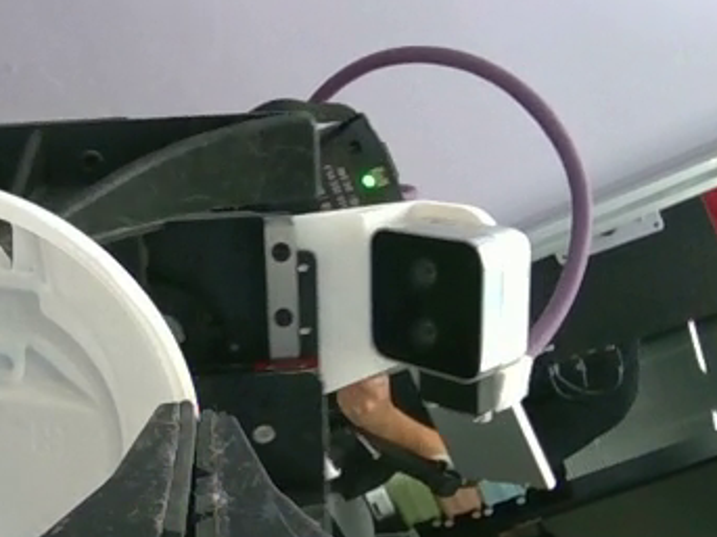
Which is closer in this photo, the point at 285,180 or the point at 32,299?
the point at 32,299

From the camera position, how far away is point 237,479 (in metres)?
0.102

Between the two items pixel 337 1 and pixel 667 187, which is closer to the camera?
pixel 337 1

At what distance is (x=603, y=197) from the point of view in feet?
3.011

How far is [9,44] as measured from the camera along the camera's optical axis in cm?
75.2

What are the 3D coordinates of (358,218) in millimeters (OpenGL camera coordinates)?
(-1, 15, -282)

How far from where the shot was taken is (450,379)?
0.909ft

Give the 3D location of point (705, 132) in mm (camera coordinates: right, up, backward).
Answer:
(313, 123, -898)

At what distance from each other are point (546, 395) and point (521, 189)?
1.044ft

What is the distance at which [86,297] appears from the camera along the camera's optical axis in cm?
15.2

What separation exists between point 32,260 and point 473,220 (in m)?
0.158

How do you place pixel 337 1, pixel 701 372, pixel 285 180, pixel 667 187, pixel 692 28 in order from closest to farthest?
pixel 285 180 → pixel 337 1 → pixel 692 28 → pixel 667 187 → pixel 701 372

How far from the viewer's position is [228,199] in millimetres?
238

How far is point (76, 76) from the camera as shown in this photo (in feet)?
2.546

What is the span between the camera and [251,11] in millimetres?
772

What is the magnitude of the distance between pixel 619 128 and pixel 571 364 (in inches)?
12.53

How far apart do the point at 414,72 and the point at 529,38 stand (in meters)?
0.101

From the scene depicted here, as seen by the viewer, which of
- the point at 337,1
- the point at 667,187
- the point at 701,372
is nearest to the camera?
the point at 337,1

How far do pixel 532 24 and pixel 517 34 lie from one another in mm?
14

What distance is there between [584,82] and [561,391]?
403mm

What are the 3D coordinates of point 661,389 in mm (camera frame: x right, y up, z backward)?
(1551, -640, -5007)

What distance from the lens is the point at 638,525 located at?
4.931 metres
